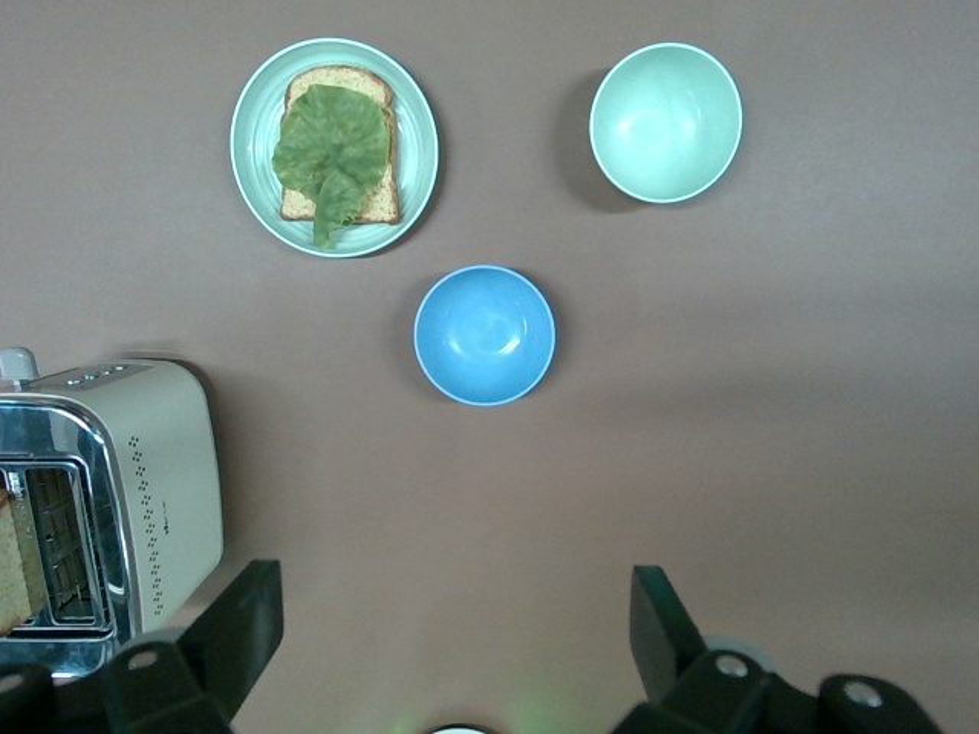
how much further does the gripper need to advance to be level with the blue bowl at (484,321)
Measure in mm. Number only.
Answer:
442
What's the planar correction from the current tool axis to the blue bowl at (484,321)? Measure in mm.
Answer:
1 to the left, then 76 up
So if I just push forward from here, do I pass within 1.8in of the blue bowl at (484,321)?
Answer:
No.
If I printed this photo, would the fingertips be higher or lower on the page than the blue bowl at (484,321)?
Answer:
Lower.
